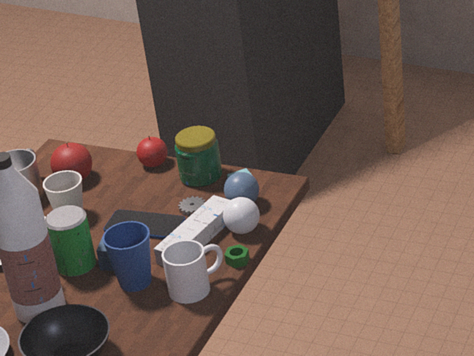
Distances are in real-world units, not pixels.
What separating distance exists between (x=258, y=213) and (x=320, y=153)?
1715 millimetres

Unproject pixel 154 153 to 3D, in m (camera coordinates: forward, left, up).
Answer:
(2.385, 0.165, 0.048)

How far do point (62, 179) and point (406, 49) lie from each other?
223.0 centimetres

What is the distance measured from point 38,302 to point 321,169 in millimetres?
1886

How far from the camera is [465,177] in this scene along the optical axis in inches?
144.11

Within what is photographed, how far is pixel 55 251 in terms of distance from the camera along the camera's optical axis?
2118 mm

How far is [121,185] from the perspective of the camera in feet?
7.805

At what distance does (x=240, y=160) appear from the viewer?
11.508 feet

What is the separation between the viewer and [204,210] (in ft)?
7.245

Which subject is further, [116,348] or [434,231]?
[434,231]

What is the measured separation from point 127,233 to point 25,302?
0.215 metres

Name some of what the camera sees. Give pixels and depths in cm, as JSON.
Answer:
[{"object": "ball", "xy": [241, 186], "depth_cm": 222.2}, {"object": "nut", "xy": [237, 256], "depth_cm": 210.4}]

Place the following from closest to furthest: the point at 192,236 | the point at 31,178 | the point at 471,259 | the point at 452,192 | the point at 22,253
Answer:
1. the point at 22,253
2. the point at 192,236
3. the point at 31,178
4. the point at 471,259
5. the point at 452,192

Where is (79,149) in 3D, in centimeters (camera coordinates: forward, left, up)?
(237.3, 31.2, 5.7)

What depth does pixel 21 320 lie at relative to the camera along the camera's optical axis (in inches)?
80.79

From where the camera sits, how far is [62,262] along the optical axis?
2125mm

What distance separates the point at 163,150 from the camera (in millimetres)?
2396

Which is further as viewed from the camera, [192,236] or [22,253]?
[192,236]
